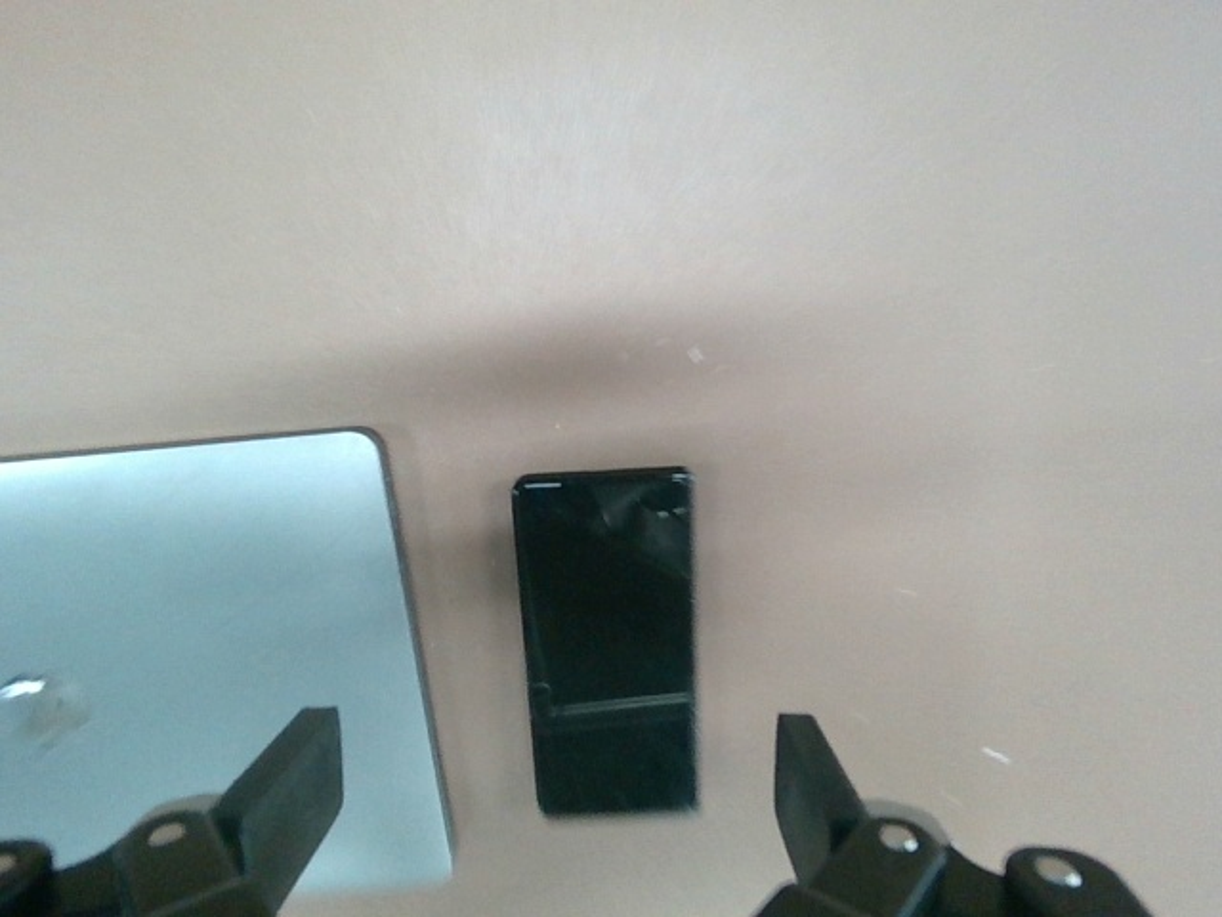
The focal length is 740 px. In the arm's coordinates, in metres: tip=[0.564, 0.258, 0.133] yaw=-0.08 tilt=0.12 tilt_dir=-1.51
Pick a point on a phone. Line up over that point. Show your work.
Phone: pixel (600, 535)
Spot straight below the gripper: (579, 535)
Gap right in the picture ≈ 0.008 m
Gap up in the picture ≈ 0.001 m
Picture right, in the arm's axes = (cos(yaw), sin(yaw)) = (cos(-0.08), sin(-0.08)) = (0.997, -0.080)
Picture up, in the arm's axes = (-sin(yaw), cos(yaw)) = (0.080, 0.997)
Move = gap right × picture right + gap up × picture up = 0.008 × (0.997, -0.080) + 0.001 × (0.080, 0.997) = (0.008, 0.000) m
Goal = tip + move = (0.564, 0.258) + (0.008, 0.000) = (0.572, 0.258) m
Distance to move = √(0.008² + 0.000²) = 0.008 m
Already lined up (within 0.02 m)? 0.008 < 0.02, so yes
